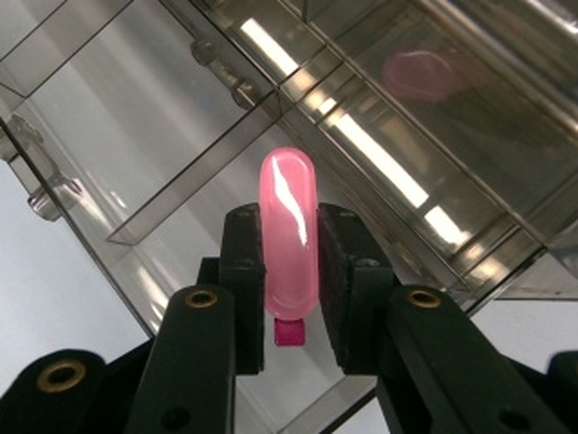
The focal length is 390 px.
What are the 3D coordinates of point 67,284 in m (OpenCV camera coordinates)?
(-0.090, 0.028, 0.153)

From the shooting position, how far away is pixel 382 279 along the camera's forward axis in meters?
0.08

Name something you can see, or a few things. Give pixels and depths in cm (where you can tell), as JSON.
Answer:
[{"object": "magenta cap", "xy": [288, 237], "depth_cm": 8.8}, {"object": "bottle", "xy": [418, 73]}]

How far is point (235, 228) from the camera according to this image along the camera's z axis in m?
0.09

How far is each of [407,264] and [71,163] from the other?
5.71 inches

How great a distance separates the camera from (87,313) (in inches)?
5.91

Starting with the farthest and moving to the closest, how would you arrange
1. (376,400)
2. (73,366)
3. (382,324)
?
(376,400)
(382,324)
(73,366)

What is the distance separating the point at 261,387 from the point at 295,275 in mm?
75

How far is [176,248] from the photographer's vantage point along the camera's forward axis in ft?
0.51

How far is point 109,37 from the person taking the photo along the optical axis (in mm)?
177

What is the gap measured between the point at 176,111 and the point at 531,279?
0.15m

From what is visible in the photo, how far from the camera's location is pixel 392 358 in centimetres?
7.4

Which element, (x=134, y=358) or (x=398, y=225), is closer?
(x=134, y=358)

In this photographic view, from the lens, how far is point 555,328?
5.68 inches

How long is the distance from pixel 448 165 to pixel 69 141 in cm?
15.9

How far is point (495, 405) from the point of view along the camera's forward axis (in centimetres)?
5.1

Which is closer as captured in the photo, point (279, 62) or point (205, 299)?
point (205, 299)

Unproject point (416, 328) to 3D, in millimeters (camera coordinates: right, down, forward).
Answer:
(21, 18, 66)
